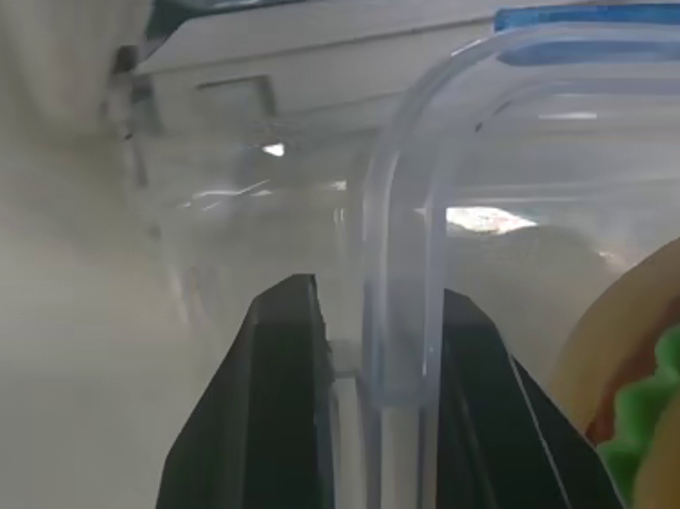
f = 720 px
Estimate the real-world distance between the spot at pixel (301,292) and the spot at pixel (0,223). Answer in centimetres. 11 centimetres
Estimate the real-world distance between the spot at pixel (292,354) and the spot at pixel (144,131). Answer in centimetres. 10 centimetres
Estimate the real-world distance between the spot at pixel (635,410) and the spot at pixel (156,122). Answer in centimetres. 11 centimetres
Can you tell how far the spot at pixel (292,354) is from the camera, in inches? 3 inches
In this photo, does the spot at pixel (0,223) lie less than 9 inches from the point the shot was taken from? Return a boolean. true
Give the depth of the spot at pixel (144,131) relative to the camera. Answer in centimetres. 16 centimetres
